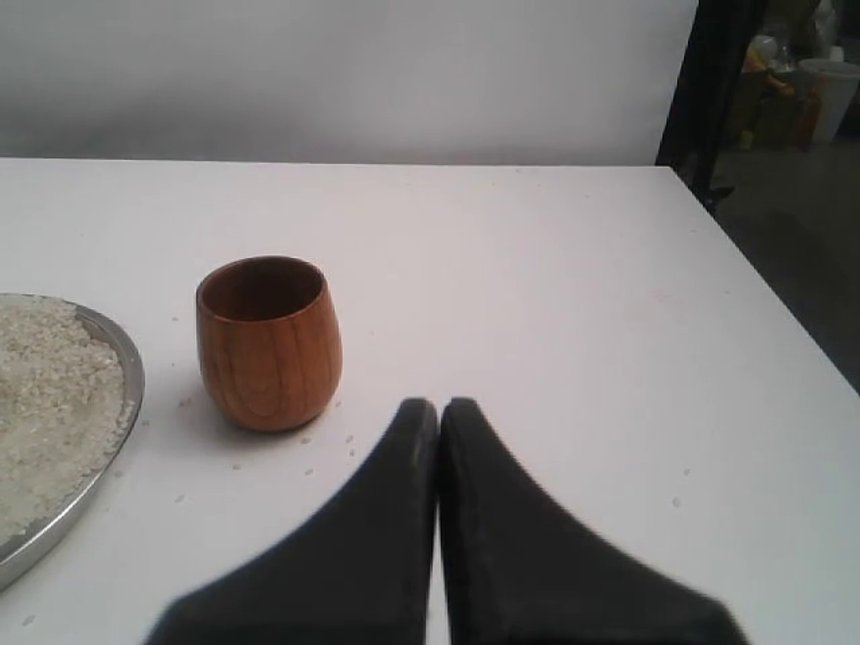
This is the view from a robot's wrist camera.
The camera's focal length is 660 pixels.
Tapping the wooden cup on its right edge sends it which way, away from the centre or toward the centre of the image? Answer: away from the centre
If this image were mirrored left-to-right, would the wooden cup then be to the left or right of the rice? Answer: left
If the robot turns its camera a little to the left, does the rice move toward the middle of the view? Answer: yes
